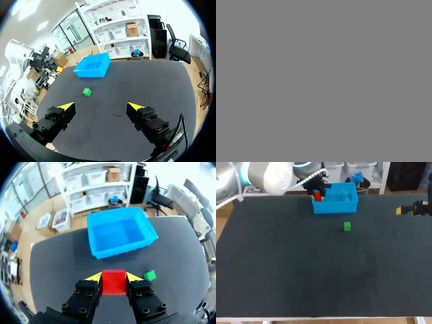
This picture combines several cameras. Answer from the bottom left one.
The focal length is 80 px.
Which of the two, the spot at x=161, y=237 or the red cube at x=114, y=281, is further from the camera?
spot at x=161, y=237
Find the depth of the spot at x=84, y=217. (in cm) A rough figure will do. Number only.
139
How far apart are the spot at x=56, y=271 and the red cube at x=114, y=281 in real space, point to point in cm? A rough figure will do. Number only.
28
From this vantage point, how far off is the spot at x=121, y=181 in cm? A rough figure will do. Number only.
100
